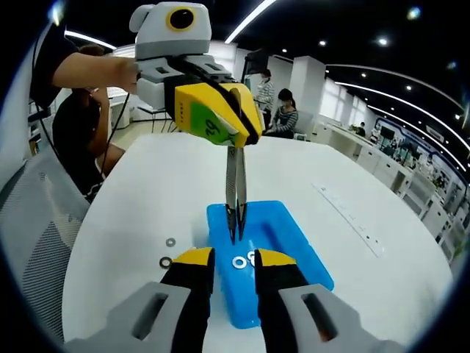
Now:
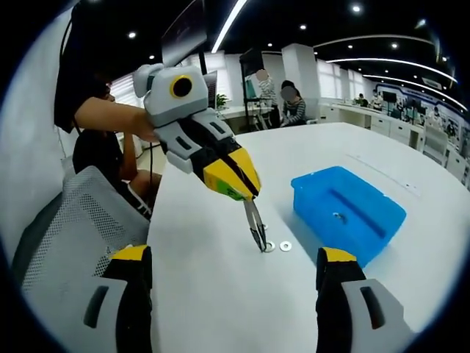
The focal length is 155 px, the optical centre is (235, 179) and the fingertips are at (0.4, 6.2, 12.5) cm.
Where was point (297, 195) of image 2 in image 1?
[210, 224]
